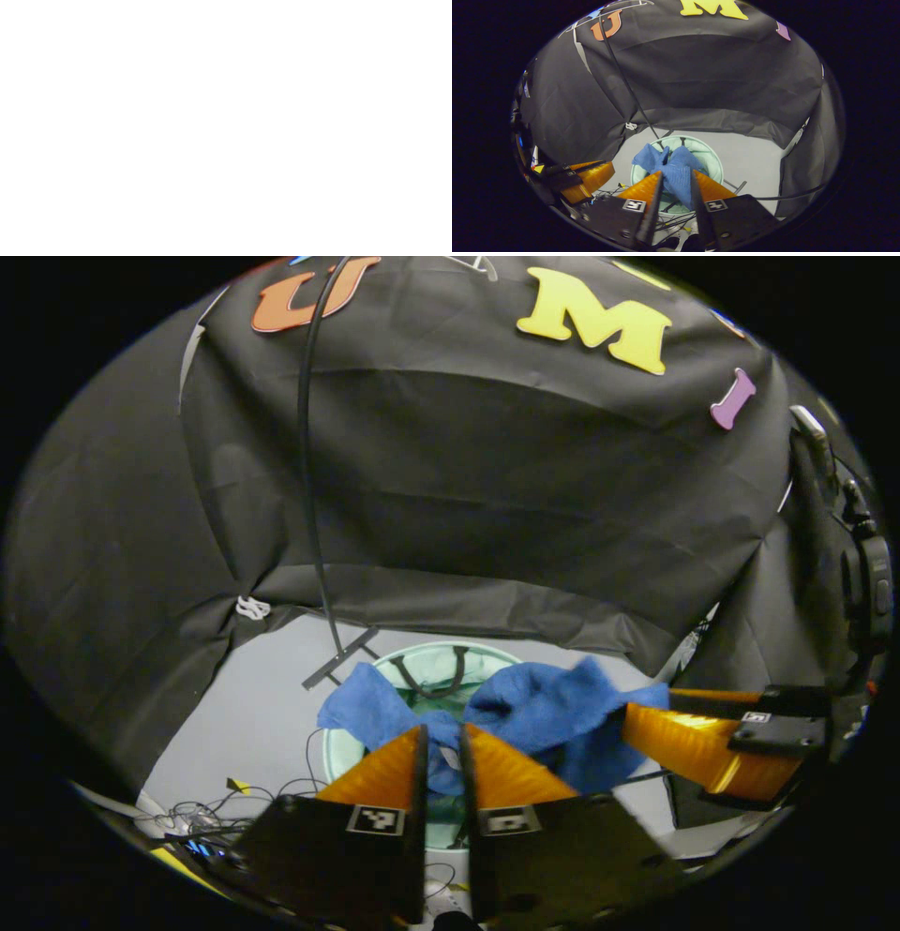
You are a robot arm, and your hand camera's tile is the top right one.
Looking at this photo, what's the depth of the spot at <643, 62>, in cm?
55.9cm
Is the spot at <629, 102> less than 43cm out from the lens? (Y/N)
N
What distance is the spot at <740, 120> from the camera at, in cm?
90.1cm
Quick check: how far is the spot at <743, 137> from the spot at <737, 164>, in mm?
340mm
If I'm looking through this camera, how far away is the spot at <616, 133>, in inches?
39.0in
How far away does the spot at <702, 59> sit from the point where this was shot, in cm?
48.1cm
